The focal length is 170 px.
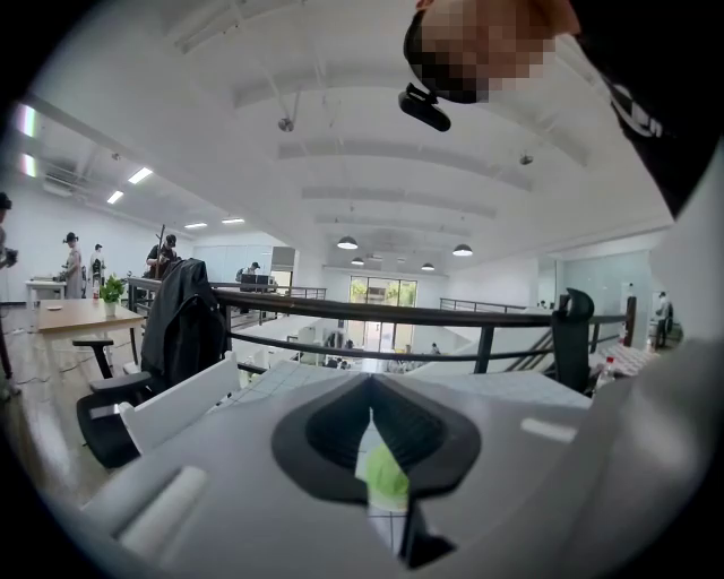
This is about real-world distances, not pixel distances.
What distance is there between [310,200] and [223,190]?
246.7 cm

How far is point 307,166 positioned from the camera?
302.3cm

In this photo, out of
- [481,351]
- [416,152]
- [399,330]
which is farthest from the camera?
[399,330]

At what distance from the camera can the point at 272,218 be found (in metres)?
3.245

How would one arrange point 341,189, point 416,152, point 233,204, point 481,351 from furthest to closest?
point 341,189
point 416,152
point 233,204
point 481,351

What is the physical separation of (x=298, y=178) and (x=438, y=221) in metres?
3.959

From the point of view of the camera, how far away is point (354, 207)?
4.473 meters

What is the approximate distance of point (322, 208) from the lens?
450.2cm

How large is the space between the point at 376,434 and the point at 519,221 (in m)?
5.280

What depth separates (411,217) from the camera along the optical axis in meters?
4.708

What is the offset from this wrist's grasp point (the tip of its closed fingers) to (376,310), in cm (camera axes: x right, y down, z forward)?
(3.5, 3.4, 64.2)

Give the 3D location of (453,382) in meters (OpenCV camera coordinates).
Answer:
(0.341, 0.364, 0.586)

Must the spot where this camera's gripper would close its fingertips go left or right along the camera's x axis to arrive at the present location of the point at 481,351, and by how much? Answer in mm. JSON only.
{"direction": "right", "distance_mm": 580}

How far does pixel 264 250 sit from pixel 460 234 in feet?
19.910

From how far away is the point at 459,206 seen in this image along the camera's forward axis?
3906 mm

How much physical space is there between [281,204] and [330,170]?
4.430 ft

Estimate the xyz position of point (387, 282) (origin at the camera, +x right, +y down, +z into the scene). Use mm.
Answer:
(823, -340, 6669)

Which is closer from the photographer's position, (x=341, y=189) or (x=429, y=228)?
(x=341, y=189)

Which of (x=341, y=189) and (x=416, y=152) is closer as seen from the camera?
(x=416, y=152)

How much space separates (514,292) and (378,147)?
15.197 ft

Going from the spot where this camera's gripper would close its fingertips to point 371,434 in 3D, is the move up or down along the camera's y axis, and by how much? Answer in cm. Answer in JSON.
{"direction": "down", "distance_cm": 28.4}

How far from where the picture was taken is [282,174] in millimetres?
3135

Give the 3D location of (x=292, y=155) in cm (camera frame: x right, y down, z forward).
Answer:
(-142.5, -261.1, 263.6)

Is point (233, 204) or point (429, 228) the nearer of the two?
point (233, 204)

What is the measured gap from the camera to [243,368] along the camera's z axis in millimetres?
747

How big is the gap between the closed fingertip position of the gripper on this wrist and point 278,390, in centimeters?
50.7

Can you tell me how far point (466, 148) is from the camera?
7.251ft
